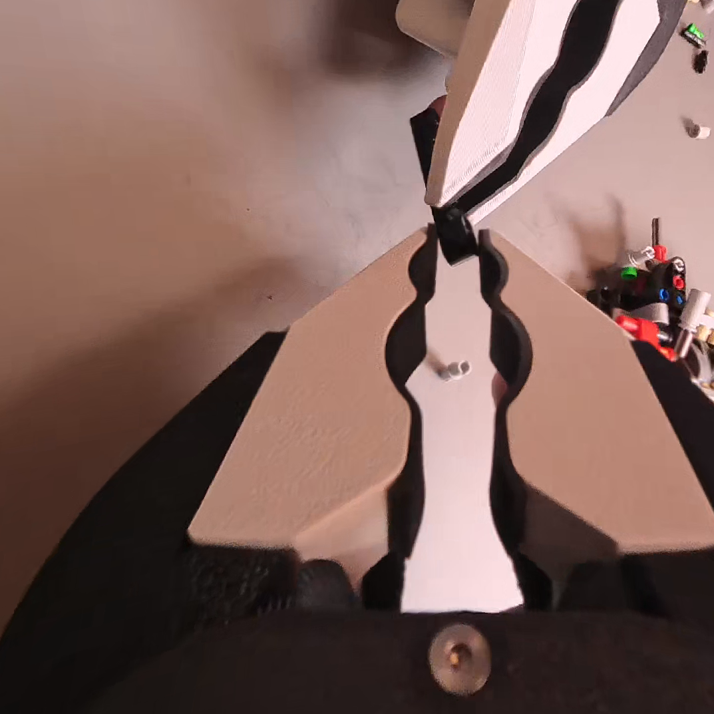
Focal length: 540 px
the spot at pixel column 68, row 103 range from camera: 178 mm.
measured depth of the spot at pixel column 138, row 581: 69 mm.
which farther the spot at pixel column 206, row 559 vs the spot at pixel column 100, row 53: The spot at pixel column 100, row 53.
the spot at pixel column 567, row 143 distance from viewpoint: 145 mm.
